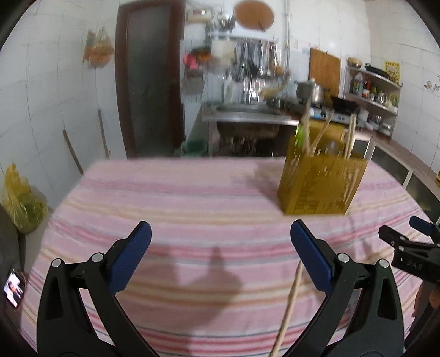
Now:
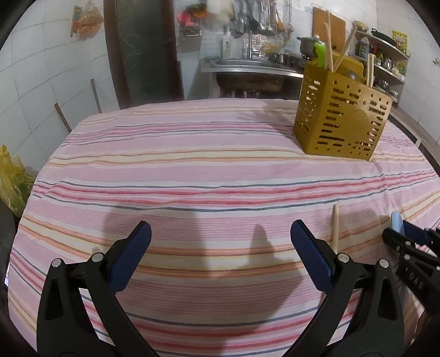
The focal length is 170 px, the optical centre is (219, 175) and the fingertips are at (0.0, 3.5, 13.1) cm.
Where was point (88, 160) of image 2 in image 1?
[106, 210]
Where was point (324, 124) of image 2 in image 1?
[300, 191]
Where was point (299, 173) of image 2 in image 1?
[276, 233]
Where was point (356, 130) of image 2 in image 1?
[330, 193]
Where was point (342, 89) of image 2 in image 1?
[317, 165]
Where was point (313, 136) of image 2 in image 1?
[291, 201]
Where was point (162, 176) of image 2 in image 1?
[168, 233]
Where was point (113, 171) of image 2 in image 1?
[130, 225]
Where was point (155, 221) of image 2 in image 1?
[163, 266]
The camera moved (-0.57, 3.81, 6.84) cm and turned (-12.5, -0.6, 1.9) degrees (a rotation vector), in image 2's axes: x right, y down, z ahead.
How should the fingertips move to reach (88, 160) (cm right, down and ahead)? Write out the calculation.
In image 1: (106, 210)
Lens distortion: too large to triangulate
Estimated depth ≈ 21.3 cm
Right of the camera ≈ -21.1 cm
Down from the camera ≈ -2.3 cm
From the fingertips = (right, down, depth) - fingertips = (-21.1, -2.3, 21.3) - (0.0, 3.5, 13.1) = (-21.1, -5.8, 8.2) cm
Between the fingers? no
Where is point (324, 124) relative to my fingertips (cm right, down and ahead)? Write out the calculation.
In image 1: (300, 191)
Lens distortion: too large to triangulate
Estimated depth ≈ 19.8 cm
Right of the camera ≈ 14.6 cm
Down from the camera ≈ -7.1 cm
From the fingertips = (right, down, depth) - fingertips = (14.6, -7.1, 19.8) - (0.0, 3.5, 13.1) = (14.6, -10.6, 6.7) cm
Between the fingers? no
